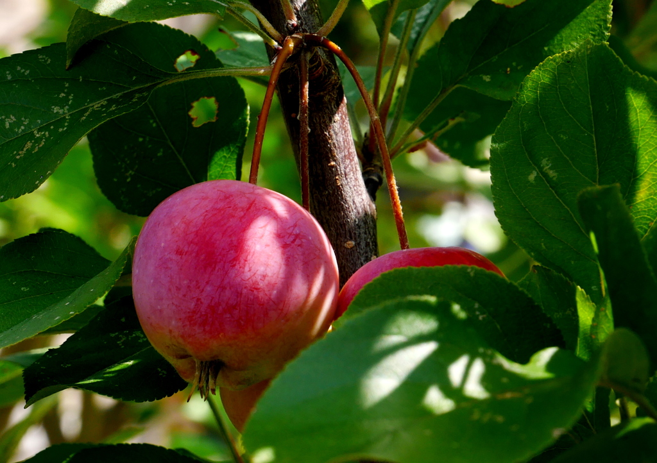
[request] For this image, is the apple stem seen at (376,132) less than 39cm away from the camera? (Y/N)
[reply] Y
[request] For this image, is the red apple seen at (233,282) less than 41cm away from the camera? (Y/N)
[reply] Y
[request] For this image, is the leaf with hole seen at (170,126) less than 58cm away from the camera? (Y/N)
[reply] Y
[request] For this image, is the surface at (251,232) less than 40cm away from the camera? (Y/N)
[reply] Y
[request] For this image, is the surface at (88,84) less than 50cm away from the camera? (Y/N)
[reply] Y
